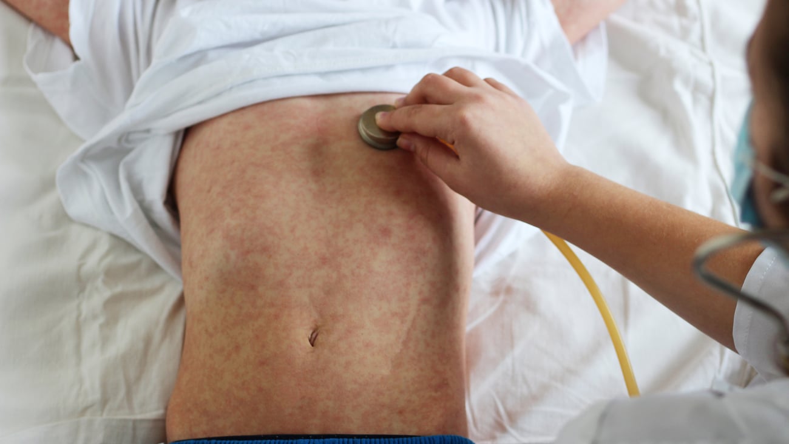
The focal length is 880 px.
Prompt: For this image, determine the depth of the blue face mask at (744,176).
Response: about 69.5 cm

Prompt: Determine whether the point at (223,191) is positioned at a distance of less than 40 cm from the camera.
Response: no

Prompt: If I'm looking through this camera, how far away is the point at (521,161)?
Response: about 94.6 cm

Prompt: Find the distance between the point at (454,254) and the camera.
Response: about 103.7 cm

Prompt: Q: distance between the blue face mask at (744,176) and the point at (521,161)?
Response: about 28.9 cm

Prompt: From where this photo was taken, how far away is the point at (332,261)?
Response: about 100.2 cm

